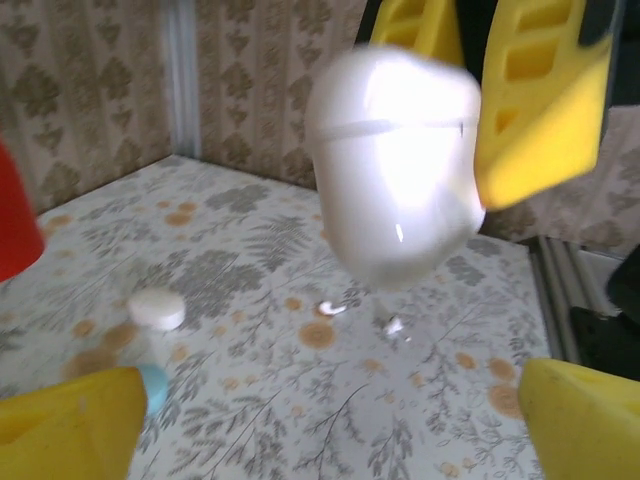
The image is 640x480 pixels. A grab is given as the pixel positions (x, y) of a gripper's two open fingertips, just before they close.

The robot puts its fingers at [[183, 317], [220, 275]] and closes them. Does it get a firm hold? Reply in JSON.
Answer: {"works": false, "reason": "finger_hits_object"}

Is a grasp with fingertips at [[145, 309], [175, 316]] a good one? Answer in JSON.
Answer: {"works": false, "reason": "too_narrow"}

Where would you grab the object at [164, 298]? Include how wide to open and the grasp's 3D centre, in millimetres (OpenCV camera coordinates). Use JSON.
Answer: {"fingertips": [[138, 343], [178, 291]], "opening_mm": 84, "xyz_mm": [-175, 80, 415]}

